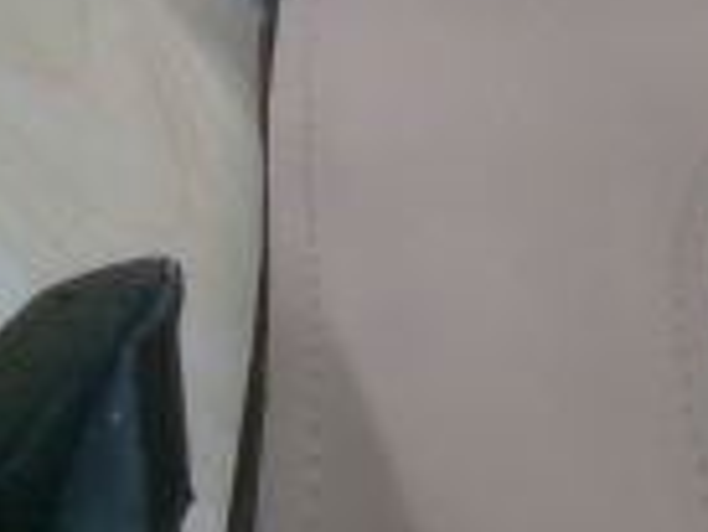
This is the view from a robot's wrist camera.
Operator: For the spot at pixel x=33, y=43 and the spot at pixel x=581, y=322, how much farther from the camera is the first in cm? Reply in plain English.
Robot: The spot at pixel x=33, y=43 sits 4.6 cm further back.
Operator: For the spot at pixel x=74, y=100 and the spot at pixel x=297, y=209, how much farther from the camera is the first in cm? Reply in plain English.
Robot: The spot at pixel x=74, y=100 sits 3.0 cm further back.
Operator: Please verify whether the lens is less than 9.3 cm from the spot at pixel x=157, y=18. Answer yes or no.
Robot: no
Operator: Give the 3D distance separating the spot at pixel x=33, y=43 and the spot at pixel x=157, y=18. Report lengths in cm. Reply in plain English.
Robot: Looks like 1.8 cm.
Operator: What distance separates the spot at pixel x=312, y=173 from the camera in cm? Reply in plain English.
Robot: Depth: 13.3 cm.
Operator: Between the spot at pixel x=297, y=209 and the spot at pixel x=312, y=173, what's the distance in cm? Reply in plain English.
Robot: It comes to 0.5 cm.
